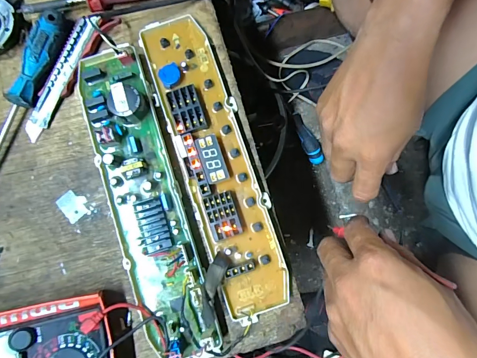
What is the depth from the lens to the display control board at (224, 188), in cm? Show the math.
Edges: (173, 20), (265, 312)
Actual size across the view: about 33.9 cm
Size in the image = sqrt((265 - 173)^2 + (312 - 20)^2) = 306 px
Focal length: about 340 px
Depth = focal length * actual size / size in the image = 340 * 33.9 / 306 = 37.7 cm
